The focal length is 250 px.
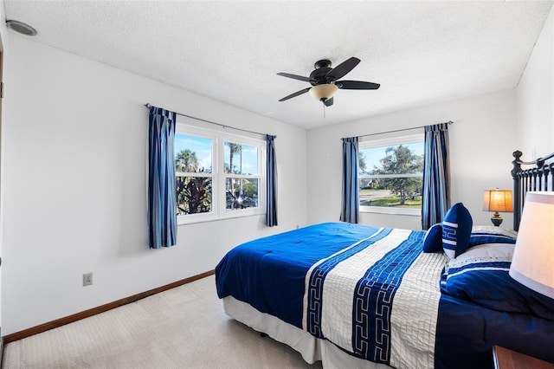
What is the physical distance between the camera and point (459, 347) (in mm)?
1210

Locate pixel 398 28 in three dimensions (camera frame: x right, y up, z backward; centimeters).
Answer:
(98, 126, -200)

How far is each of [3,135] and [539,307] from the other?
3687 millimetres

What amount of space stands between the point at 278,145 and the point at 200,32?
285cm

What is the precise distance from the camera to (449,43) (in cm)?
221

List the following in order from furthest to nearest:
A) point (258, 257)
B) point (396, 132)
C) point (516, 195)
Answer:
point (396, 132) > point (516, 195) > point (258, 257)

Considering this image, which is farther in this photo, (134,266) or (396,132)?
(396,132)

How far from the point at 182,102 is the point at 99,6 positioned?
151 cm

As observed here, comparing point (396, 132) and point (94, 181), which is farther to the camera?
point (396, 132)

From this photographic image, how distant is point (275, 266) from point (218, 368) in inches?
31.4

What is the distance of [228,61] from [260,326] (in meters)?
2.52

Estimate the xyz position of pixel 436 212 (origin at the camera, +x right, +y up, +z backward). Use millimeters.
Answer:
(2351, -414, -3648)

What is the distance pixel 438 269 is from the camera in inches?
66.9

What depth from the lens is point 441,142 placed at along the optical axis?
3.68 meters

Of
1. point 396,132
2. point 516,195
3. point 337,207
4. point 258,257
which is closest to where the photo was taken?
point 258,257

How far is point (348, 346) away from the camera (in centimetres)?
149

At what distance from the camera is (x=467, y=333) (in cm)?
120

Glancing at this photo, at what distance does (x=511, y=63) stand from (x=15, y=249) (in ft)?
16.4

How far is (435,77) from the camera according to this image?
9.51 ft

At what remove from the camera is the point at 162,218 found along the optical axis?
2941mm

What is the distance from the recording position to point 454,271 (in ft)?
4.98

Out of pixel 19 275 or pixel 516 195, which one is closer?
pixel 19 275

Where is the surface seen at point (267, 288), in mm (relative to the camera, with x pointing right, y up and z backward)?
(-70, -798, -1911)
